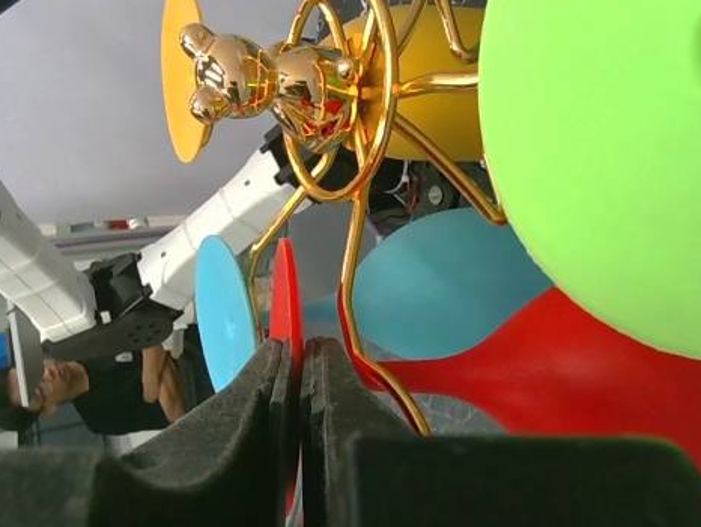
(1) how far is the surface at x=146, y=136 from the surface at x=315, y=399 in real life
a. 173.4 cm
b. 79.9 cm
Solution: b
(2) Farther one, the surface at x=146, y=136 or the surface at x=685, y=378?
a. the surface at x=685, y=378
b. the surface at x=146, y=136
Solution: b
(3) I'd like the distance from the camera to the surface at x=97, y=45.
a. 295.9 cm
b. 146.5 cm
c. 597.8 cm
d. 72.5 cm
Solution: d
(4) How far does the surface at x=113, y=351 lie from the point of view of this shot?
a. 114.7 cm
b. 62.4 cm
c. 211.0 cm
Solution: b
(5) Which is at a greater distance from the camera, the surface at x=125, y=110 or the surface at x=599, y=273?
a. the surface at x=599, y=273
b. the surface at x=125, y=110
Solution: b
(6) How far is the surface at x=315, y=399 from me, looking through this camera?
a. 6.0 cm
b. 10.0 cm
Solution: b
